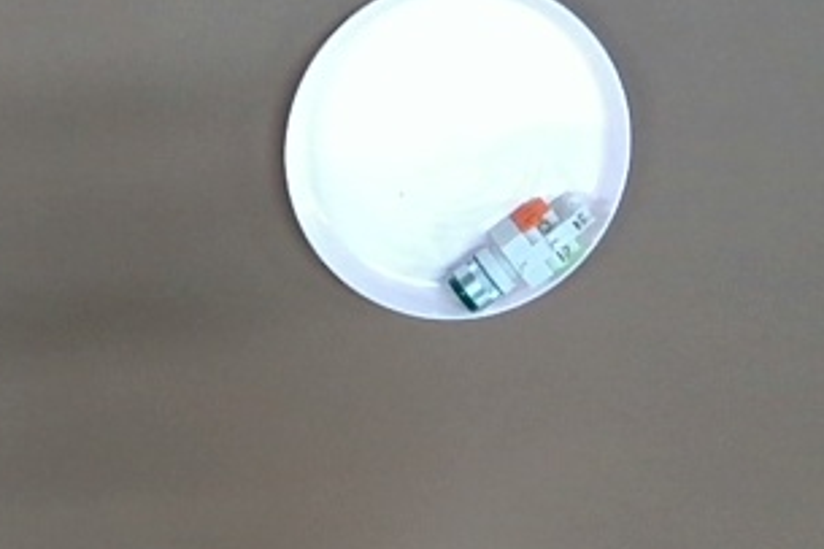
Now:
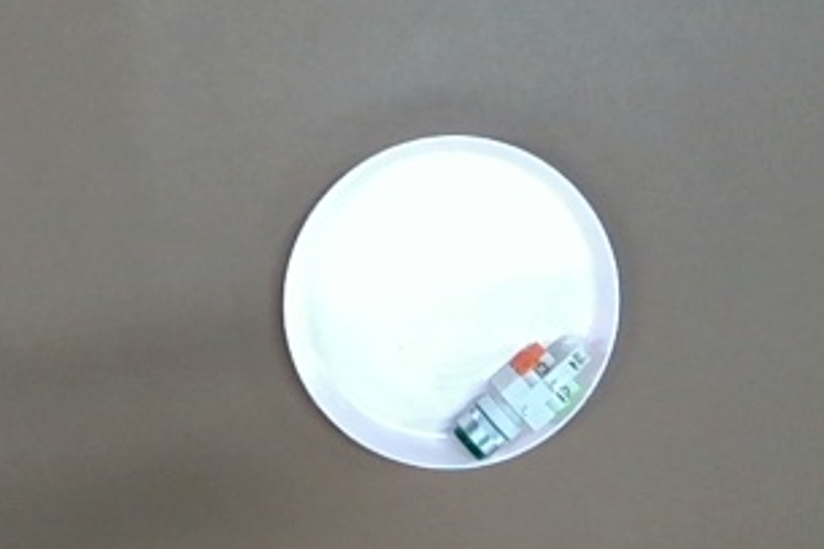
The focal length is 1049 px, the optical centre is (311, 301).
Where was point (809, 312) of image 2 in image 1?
[815, 183]
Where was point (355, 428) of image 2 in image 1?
[349, 273]
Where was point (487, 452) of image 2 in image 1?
[481, 305]
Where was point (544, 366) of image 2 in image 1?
[547, 224]
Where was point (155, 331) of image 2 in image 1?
[148, 161]
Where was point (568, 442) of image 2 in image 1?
[563, 300]
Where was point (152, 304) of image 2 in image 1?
[147, 133]
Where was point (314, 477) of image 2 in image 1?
[304, 317]
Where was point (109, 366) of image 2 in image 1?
[99, 195]
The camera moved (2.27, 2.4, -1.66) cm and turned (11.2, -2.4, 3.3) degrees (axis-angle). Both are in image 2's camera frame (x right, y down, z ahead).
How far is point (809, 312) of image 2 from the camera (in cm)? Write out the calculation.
Same point in image 1: (815, 183)
Lens distortion: small
Without the rotation = (815, 183) rotated by (-11.2, 2.4, -3.3) degrees = (865, 358)
Parallax in x = 865 − 809 = 56 px
Pixels from centre = 865 − 311 = 554 px
Depth = (focal length × move right − pixels from centre × move ahead) / parallax = (1049 × 2.27 − 554 × (-1.66)) / 56 = (2381.23 − (-919.64)) / 56 = 3300.87 / 56 = 58.9 cm
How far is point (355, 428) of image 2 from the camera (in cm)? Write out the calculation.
Same point in image 1: (349, 273)
Lens distortion: small
Without the rotation = (349, 273) rotated by (-11.2, 2.4, -3.3) degrees = (398, 476)
Parallax in y = 476 − 428 = 48 px
Pixels from centre = 476 − 301 = 175 px
Depth = (focal length × move down − pixels from centre × move ahead) / parallax = (1049 × 2.4 − 175 × (-1.66)) / 48 = (2517.6 − (-290.5)) / 48 = 2808.1 / 48 = 58.5 cm
